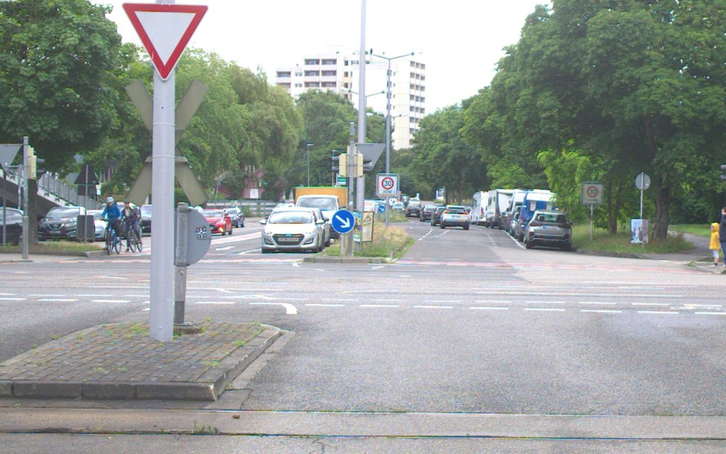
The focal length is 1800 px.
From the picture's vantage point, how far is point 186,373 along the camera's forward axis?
1456cm

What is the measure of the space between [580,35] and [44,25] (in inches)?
914

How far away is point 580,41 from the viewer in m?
66.6

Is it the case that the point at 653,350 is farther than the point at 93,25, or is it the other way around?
the point at 93,25

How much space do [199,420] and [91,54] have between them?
39.2 m

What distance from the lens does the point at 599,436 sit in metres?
12.1

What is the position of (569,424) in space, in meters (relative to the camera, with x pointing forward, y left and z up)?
(12.87, -1.48, -1.41)

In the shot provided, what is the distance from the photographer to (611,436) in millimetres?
12028

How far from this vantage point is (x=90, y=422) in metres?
12.5

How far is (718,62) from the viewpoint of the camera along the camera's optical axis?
6354 cm

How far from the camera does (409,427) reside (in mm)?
12434

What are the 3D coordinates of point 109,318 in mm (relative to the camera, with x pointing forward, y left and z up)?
(20581, 2882, -1040)

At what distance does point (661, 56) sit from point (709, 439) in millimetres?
53393

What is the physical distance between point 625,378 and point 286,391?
116 inches

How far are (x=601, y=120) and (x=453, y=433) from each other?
196 feet

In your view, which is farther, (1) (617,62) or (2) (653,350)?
(1) (617,62)

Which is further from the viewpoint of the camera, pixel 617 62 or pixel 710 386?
pixel 617 62

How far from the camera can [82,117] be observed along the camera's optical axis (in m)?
52.3

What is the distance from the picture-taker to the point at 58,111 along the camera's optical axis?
51.3 m

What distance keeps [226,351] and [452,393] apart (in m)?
2.88

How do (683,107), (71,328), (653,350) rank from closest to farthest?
(653,350)
(71,328)
(683,107)

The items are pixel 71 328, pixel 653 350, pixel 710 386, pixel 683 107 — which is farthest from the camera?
pixel 683 107

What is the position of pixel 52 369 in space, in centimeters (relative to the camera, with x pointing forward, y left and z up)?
(1478, 254, -116)
